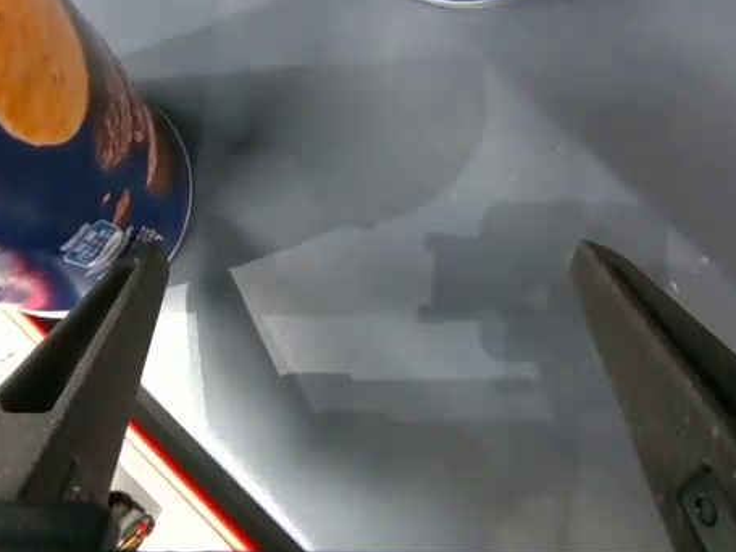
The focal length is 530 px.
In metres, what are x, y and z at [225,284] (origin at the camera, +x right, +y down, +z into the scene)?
(-0.038, 0.002, 0.140)

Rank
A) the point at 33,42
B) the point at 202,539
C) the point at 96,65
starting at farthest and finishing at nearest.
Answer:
the point at 202,539, the point at 96,65, the point at 33,42

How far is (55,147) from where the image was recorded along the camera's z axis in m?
0.08

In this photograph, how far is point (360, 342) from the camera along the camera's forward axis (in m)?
0.14

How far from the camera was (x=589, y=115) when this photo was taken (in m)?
0.16

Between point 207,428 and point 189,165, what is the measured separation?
2.81 inches

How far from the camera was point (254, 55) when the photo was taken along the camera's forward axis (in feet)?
0.50

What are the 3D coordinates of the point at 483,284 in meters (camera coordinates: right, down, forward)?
(0.031, 0.003, 0.147)

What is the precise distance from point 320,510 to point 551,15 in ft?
0.50

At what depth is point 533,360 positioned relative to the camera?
0.15 meters

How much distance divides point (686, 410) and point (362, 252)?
0.08 m

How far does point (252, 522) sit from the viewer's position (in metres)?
0.14

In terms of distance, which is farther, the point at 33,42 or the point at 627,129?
the point at 627,129

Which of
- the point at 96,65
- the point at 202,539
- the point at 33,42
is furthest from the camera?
the point at 202,539

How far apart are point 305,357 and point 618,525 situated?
91 mm

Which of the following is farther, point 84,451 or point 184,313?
point 184,313

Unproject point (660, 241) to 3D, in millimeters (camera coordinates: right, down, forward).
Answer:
(81, -10, 154)

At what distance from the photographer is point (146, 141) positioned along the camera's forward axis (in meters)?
0.12

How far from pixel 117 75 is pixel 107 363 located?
0.191 feet

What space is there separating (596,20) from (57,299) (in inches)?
6.47

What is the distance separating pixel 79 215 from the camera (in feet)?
0.32

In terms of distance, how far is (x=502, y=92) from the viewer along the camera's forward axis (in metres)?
0.15

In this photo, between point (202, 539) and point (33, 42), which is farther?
point (202, 539)
